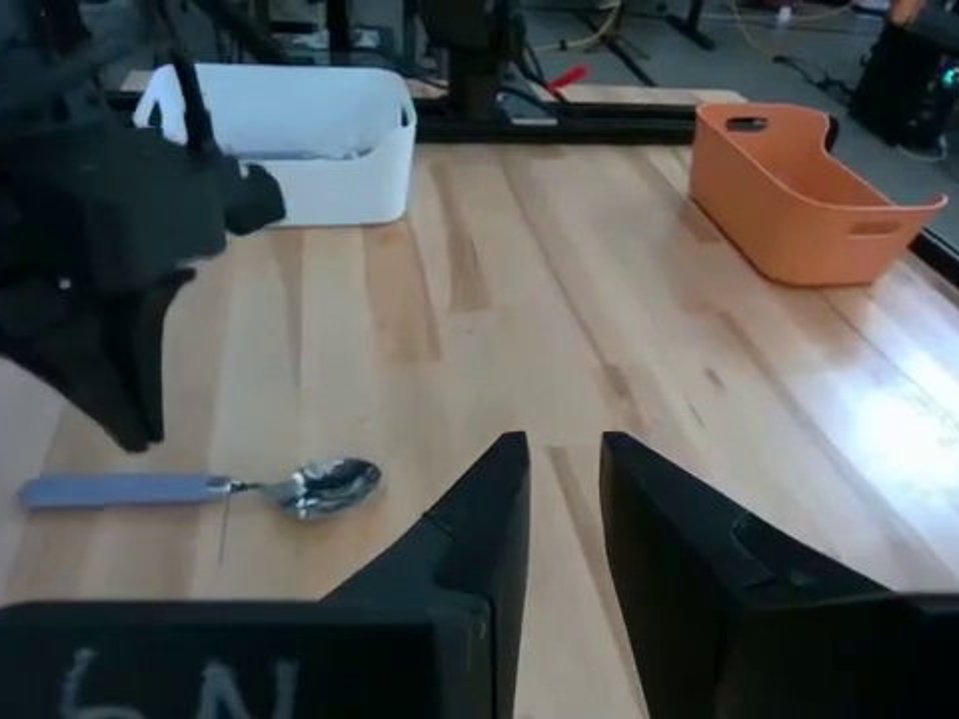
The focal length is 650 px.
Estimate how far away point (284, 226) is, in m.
0.507
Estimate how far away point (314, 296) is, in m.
0.446
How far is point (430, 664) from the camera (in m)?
0.035
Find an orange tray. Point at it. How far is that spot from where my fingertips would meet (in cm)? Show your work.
Where the fingertips would meet: at (577, 464), depth ~ 10.9 cm
Orange tray: at (814, 226), depth ~ 47.8 cm
Forward = object depth - fingertip depth = 47.8 - 10.9 = 36.9 cm
Right of the fingertips ~ 21.1 cm
Down from the fingertips ~ -11.2 cm
Total distance = sqrt(forward**2 + right**2 + down**2) = sqrt(36.9**2 + 21.1**2 + (-11.2)**2) = 44.0 cm
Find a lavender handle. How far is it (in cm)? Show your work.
Pixel: (60, 490)
Edges: (20, 491), (224, 491)
Span in pixels = 224 - 20 = 204 px
Actual span ~ 9.2 cm
Distance = focal length * actual span / span in pixels = 650 * 9.2 / 204 = 29.3 cm
